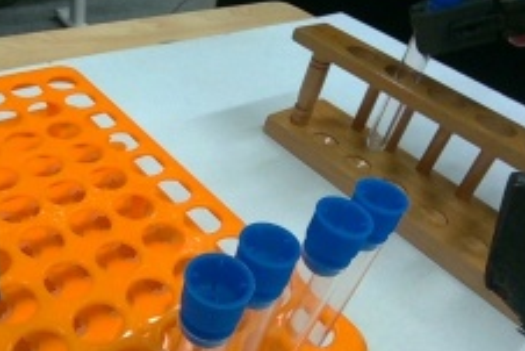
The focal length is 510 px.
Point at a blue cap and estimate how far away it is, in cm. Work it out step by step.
Location: (219, 287)
Edges: (193, 340), (230, 257)
Apparent size = √((230 − 193)² + (340 − 257)²) = 91 px
True size ≈ 2.1 cm
Distance = focal length × true size ÷ apparent size = 510 × 2.1 ÷ 91 = 11.8 cm
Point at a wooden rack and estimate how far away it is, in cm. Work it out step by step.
Location: (447, 224)
Edges: (425, 252), (498, 115)
Apparent size = √((498 − 425)² + (252 − 115)²) = 155 px
True size ≈ 9.1 cm
Distance = focal length × true size ÷ apparent size = 510 × 9.1 ÷ 155 = 29.9 cm
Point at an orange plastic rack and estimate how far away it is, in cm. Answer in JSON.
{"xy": [105, 215], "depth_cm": 22.4}
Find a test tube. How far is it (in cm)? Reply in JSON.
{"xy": [270, 249], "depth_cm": 13.0}
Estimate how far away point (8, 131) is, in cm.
26.0
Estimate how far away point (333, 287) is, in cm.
15.1
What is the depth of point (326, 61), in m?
0.342
